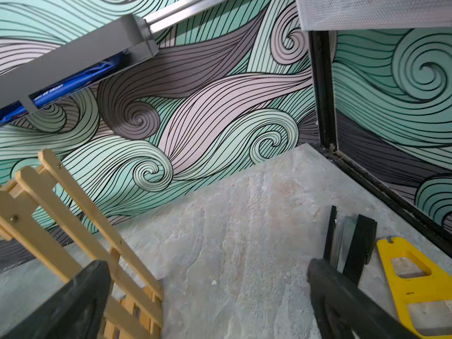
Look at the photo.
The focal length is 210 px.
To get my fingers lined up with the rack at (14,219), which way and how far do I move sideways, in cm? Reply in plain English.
It comes to 15.9 cm to the left.
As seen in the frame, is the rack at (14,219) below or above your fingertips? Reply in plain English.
In the frame, the rack at (14,219) is above the fingertips.
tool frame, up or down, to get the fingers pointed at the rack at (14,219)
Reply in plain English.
It's down.
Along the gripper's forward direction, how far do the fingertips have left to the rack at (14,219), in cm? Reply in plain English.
About 6.8 cm along the axis.
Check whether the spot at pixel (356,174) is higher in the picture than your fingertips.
Yes.
